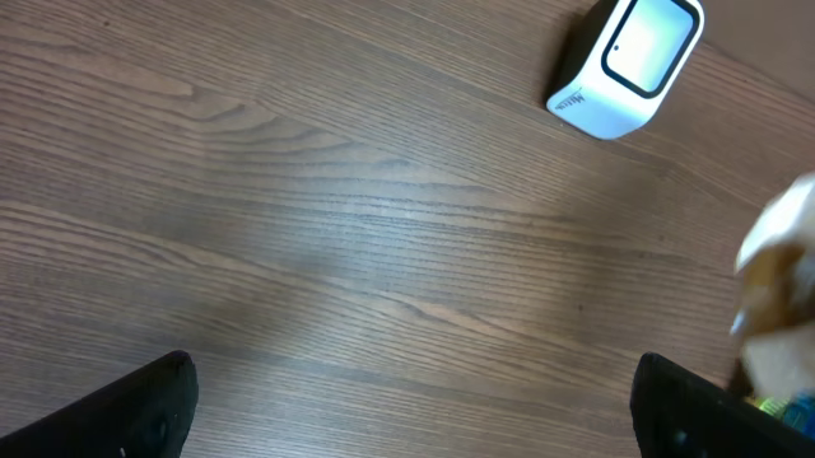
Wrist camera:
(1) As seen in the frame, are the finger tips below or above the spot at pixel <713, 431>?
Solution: above
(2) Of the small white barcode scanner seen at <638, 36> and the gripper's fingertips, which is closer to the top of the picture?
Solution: the small white barcode scanner seen at <638, 36>
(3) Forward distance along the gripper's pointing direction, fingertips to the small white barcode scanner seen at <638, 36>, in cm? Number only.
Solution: 33.2
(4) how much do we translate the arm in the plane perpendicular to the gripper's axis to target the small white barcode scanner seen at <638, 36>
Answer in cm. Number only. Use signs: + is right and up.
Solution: (20.2, 6.7)
